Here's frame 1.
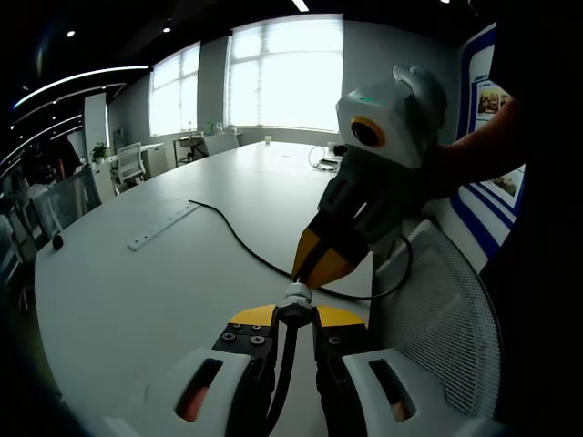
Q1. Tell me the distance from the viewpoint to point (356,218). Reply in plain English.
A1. From the lens, point (356,218) is about 15.7 cm away.

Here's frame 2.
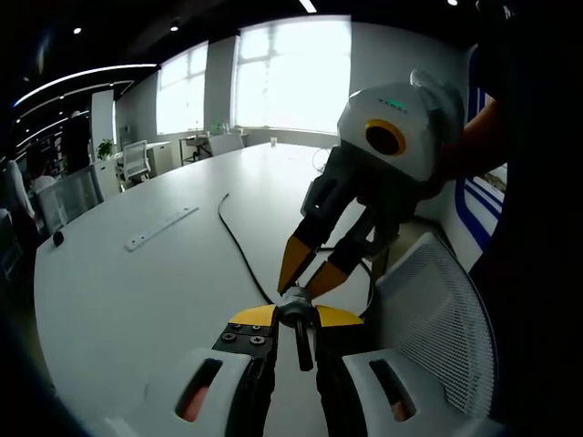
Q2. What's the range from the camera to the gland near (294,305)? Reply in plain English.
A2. Along the camera's viewing axis, the gland near (294,305) is 11.2 cm out.

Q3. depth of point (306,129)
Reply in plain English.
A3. Along the camera's viewing axis, point (306,129) is 238.9 cm out.

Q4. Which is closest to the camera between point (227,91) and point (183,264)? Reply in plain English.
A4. Point (227,91) and point (183,264) differ in depth, and the closer of them is point (183,264).

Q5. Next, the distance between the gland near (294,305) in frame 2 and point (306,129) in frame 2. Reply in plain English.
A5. The distance of the gland near (294,305) in frame 2 from point (306,129) in frame 2 is about 261.2 cm.

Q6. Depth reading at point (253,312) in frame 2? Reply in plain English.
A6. The camera sees point (253,312) in frame 2 at a depth of 9.8 cm.

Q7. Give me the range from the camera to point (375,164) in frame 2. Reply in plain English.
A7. The depth at point (375,164) in frame 2 is 13.1 cm.

